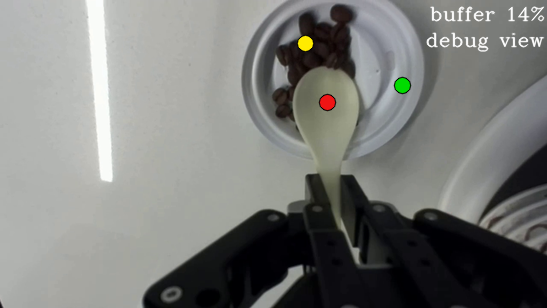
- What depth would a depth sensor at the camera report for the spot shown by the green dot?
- Looking through the camera, the spot shown by the green dot is about 179 mm away.
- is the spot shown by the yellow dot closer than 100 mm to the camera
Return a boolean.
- False
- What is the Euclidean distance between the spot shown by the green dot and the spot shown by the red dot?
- In the real scene, the spot shown by the green dot and the spot shown by the red dot are separated by 43 mm, point to point.
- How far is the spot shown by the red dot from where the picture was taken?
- The distance between the lens and the spot shown by the red dot is 182 mm.
